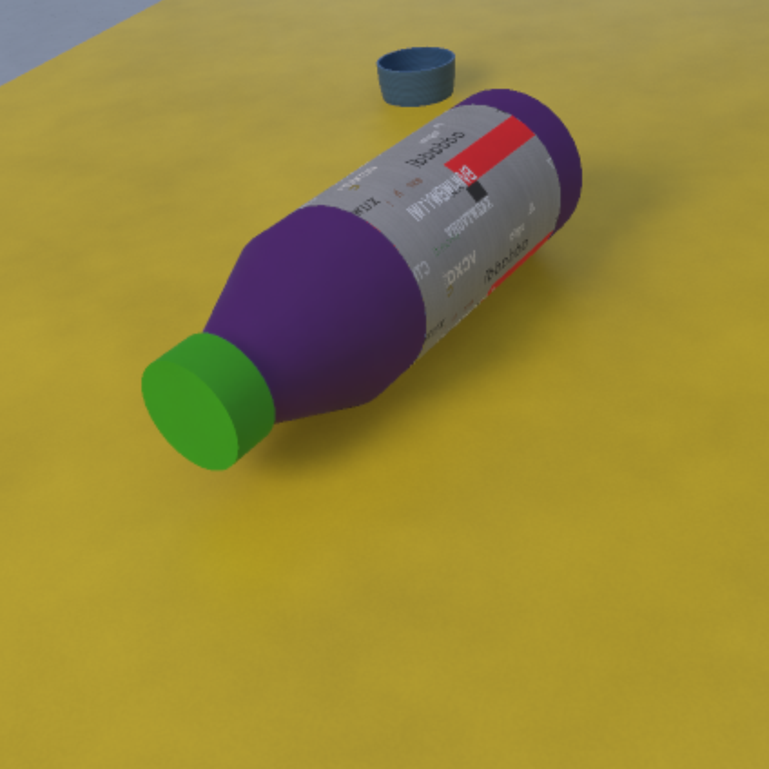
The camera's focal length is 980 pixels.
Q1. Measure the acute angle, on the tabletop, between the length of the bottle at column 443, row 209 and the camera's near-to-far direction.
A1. 38 deg.

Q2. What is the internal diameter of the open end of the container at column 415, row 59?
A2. 34 mm.

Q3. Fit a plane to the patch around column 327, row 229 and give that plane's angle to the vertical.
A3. 78 deg.

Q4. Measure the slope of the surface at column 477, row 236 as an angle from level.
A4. 70 deg.

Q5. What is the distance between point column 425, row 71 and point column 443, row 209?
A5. 204 mm.

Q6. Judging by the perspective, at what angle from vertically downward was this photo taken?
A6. 55 deg.

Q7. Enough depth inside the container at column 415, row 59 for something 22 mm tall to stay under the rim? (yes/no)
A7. No.

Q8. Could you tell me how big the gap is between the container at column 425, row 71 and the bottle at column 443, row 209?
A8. 121 mm.

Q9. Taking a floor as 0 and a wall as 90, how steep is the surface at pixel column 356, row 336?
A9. 75 deg.

